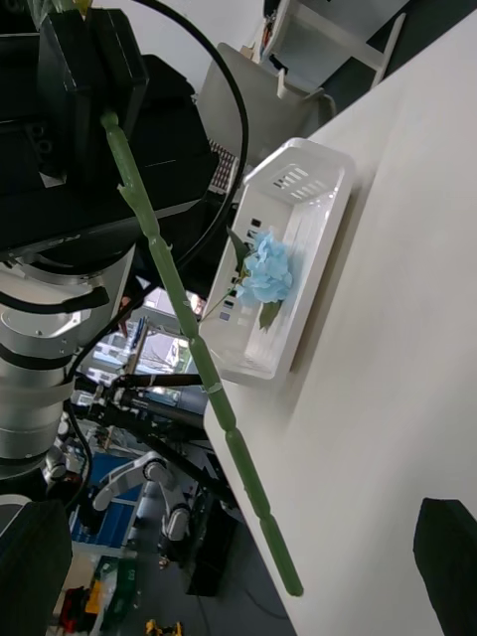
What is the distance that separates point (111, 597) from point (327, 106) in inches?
192.25

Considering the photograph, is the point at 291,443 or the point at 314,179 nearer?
the point at 291,443

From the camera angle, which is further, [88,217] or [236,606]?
[236,606]

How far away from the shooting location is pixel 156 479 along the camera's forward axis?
248.1 cm

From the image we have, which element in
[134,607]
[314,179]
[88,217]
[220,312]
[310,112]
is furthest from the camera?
[134,607]

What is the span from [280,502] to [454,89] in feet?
1.794

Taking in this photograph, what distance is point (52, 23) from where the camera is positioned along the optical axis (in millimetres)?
97

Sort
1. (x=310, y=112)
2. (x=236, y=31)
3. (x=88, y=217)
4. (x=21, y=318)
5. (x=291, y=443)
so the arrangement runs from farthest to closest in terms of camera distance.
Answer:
(x=236, y=31)
(x=310, y=112)
(x=291, y=443)
(x=21, y=318)
(x=88, y=217)

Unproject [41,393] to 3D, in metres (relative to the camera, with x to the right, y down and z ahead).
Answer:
(-0.170, 0.065, 0.344)

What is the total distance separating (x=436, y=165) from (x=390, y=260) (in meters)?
0.115

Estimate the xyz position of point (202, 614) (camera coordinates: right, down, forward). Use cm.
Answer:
(-19.3, 183.2, 239.4)

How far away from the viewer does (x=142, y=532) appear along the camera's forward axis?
454.1 cm

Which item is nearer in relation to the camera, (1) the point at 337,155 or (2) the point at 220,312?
(1) the point at 337,155

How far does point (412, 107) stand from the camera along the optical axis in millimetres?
515

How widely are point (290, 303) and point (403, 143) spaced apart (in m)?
0.285

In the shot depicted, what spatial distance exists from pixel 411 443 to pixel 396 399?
4.7 centimetres

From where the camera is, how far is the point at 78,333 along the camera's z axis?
33.2 centimetres

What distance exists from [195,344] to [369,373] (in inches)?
13.93

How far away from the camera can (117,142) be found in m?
0.112

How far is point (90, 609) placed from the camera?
437.7 cm

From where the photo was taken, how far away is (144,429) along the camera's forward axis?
3.882 ft

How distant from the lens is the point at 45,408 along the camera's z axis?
355 mm

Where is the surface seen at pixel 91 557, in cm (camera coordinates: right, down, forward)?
(-168.5, 284.5, 460.4)
